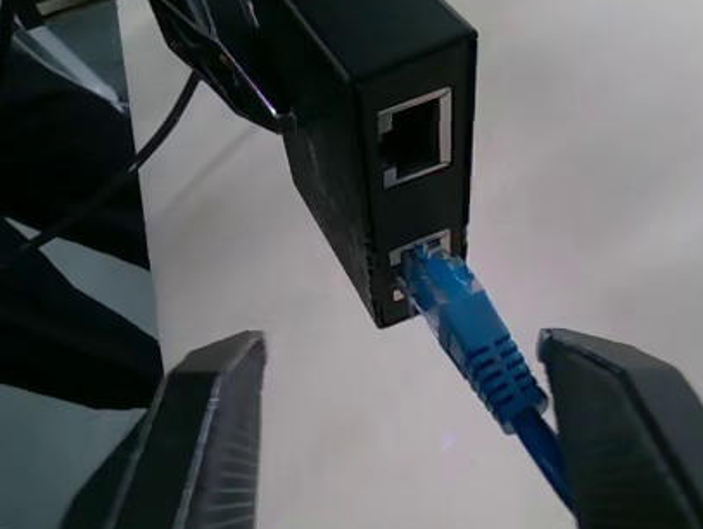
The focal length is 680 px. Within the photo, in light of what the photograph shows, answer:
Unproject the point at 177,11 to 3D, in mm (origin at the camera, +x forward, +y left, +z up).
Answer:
(119, 30, 43)

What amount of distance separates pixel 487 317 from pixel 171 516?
0.06 m

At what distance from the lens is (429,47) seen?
0.296 feet

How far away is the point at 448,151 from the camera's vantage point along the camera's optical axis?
102mm

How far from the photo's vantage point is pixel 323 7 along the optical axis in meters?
0.10

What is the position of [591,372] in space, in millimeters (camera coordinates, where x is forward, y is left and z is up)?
(84, -30, -13)

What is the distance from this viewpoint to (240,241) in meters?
0.27

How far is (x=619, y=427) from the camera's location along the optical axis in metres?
0.07

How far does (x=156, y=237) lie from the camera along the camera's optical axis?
30.3 cm

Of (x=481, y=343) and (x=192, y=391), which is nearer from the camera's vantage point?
(x=192, y=391)

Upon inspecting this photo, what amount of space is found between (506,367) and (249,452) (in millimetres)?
41

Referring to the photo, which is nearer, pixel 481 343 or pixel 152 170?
pixel 481 343

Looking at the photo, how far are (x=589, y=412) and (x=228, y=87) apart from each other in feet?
0.25

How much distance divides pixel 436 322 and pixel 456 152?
0.086 ft

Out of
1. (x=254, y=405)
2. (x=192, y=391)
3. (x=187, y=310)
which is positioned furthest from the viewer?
(x=187, y=310)

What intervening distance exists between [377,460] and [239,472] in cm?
11.7

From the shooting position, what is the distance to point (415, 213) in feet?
0.36

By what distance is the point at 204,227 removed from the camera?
290mm

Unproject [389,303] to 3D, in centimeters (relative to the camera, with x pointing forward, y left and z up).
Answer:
(12.5, -0.7, -0.7)

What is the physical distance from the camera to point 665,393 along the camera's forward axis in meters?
0.07

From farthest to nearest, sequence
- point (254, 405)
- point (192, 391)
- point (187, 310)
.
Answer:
point (187, 310), point (254, 405), point (192, 391)

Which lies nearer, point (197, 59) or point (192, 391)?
point (192, 391)
